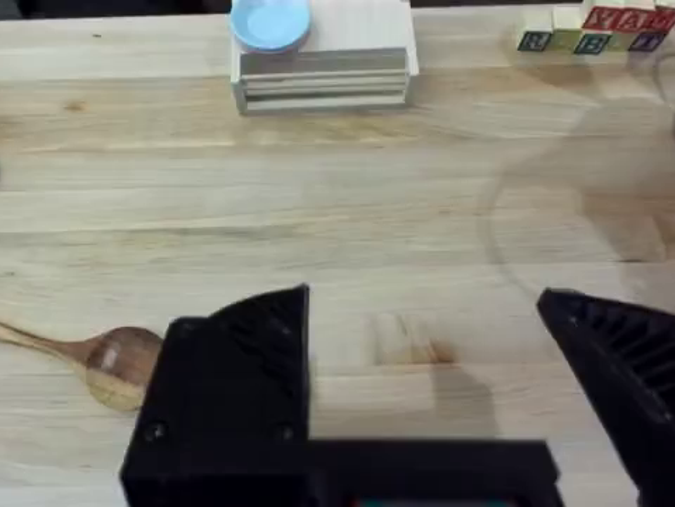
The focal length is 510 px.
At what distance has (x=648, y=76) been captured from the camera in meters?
0.575

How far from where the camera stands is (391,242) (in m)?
0.496

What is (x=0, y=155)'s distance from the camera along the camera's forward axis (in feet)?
1.699

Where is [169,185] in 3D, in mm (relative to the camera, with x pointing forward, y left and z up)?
(512, 171, 69)

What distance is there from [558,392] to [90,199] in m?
0.474

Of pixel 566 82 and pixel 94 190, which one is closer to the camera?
pixel 94 190

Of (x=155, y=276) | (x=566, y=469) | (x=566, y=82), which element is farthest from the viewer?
(x=566, y=82)

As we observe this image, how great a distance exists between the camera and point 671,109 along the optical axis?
0.560m

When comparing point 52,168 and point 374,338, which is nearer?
point 374,338

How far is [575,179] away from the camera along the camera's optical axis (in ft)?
1.726

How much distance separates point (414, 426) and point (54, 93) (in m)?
0.506

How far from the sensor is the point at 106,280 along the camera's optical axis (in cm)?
47.3

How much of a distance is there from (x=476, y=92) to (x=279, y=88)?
0.212 metres

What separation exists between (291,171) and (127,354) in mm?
235

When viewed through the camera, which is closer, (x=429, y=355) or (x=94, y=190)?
(x=429, y=355)

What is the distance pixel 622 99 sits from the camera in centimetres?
56.3

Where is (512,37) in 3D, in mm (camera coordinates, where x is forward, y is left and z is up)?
(590, -196, 243)

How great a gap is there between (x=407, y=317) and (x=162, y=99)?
0.348 m

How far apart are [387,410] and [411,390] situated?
0.089ft

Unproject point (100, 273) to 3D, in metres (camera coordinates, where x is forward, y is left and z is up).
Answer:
(0.475, 0.225, -0.019)

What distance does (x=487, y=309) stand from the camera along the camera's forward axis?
47.5cm

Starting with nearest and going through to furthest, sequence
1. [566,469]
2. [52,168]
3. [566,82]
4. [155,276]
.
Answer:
1. [566,469]
2. [155,276]
3. [52,168]
4. [566,82]

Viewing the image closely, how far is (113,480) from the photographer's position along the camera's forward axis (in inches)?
16.23
